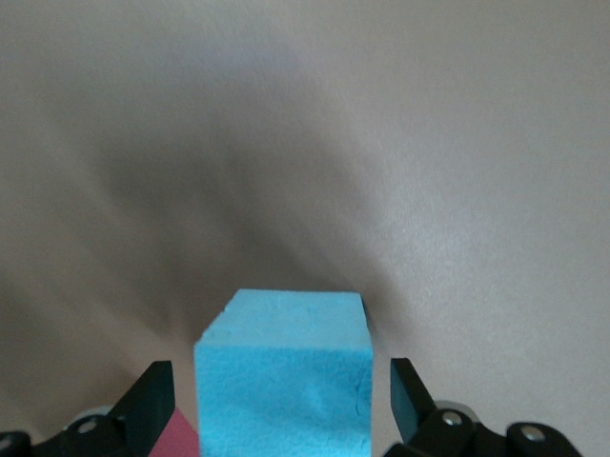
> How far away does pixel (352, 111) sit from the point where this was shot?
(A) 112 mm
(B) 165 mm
B
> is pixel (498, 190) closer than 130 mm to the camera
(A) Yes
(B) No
B
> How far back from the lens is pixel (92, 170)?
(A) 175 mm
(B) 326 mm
A
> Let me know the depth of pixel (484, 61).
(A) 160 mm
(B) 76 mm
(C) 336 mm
A
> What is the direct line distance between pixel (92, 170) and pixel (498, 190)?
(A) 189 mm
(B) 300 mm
A
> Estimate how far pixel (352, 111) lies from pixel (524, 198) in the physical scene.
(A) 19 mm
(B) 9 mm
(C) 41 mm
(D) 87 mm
D
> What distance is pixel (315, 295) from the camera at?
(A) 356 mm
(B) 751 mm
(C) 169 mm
C
